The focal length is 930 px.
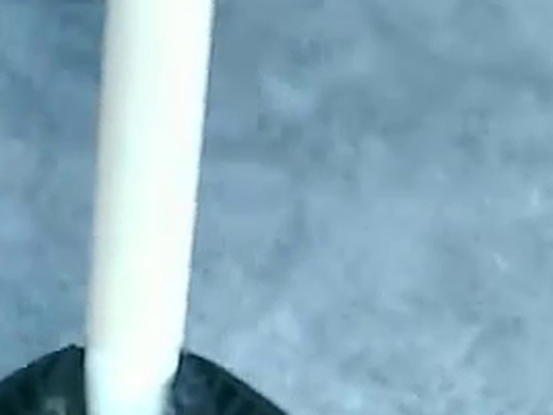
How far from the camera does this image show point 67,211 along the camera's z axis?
0.497 feet

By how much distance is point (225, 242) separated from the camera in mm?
156

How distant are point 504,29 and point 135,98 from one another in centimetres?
6.5

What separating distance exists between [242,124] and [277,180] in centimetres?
1.1

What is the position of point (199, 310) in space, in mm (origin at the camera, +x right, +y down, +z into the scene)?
(-13, 18, 161)

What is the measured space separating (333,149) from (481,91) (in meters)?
0.024

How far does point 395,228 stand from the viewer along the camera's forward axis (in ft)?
0.516

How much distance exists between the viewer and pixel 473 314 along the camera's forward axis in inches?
6.50

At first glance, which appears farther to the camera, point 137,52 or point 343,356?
point 343,356

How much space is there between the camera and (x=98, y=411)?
121mm

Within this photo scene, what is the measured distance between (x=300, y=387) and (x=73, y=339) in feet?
0.137

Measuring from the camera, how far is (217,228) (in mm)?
155

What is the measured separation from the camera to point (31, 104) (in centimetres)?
14.4

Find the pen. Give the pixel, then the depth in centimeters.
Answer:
(155, 102), 10.5 centimeters

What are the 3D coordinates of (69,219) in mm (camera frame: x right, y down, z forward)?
(-34, 2, 152)

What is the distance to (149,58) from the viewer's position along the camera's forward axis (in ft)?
0.339

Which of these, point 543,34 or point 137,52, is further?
point 543,34
